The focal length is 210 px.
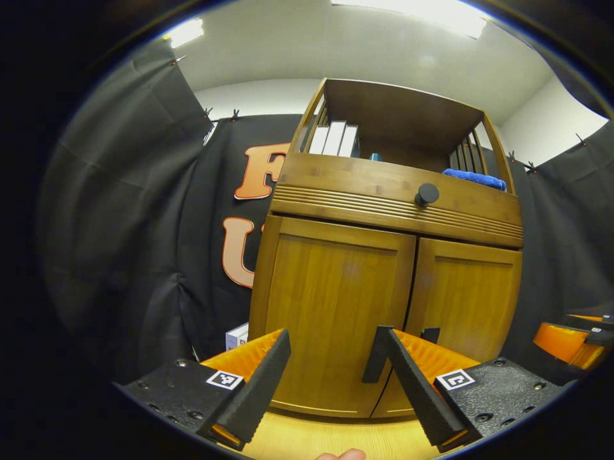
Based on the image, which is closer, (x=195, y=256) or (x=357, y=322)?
(x=357, y=322)

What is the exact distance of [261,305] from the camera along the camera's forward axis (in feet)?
1.11

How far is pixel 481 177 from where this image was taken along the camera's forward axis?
1.116ft

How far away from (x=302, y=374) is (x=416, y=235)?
0.38 metres

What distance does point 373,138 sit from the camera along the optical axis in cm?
75.1

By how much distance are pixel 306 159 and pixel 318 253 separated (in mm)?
220

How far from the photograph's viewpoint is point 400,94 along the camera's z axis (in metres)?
0.49

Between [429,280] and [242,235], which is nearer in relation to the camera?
[429,280]

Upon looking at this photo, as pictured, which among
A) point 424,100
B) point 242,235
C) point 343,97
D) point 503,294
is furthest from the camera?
point 242,235

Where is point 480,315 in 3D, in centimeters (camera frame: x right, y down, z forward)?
(34.9, 20.7, 27.4)

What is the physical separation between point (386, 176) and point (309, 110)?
1.037ft

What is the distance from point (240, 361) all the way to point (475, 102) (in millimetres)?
2060

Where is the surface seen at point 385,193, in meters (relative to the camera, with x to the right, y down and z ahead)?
(0.144, -0.078, 0.352)

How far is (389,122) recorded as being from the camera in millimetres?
637

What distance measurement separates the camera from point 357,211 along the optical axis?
35.0cm

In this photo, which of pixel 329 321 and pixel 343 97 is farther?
pixel 343 97

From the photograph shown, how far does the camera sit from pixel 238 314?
2.742 ft

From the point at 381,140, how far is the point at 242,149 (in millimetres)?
655

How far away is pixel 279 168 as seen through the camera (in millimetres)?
836

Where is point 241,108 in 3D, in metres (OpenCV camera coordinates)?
(-0.446, -0.848, 1.019)

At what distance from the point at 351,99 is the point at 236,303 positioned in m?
1.04

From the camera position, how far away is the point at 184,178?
2.753ft

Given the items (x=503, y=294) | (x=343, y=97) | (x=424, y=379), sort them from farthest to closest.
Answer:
(x=343, y=97)
(x=503, y=294)
(x=424, y=379)
